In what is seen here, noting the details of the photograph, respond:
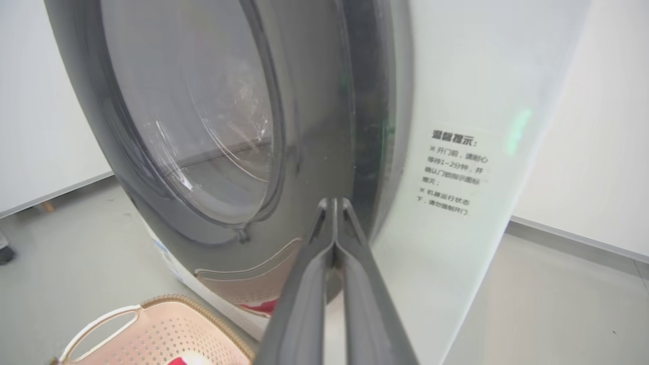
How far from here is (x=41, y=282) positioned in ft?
2.00

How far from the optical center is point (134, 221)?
33.21 inches

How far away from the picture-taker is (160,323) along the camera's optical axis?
1.383 ft

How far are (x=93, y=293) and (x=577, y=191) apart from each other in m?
1.27

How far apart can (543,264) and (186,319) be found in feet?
2.99

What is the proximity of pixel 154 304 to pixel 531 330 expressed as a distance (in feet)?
2.52

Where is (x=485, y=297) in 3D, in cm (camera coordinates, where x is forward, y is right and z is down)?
(59.6, 40.5, 28.7)

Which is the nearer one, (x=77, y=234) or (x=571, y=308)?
(x=571, y=308)

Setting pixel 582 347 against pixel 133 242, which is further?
pixel 133 242

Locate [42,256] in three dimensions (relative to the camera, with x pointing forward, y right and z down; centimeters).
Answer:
(68.9, -80.9, 22.4)

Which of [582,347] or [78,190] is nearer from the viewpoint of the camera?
[582,347]

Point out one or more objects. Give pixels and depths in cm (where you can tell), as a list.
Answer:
- washing machine door (314, 126)
- basket (167, 334): 41.6 cm

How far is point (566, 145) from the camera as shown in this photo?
0.61 metres

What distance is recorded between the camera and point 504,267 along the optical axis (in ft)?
2.24

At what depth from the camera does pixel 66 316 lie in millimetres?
529

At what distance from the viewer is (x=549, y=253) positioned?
0.73m

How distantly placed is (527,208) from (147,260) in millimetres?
1110

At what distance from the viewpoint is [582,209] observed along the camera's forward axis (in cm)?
65.0
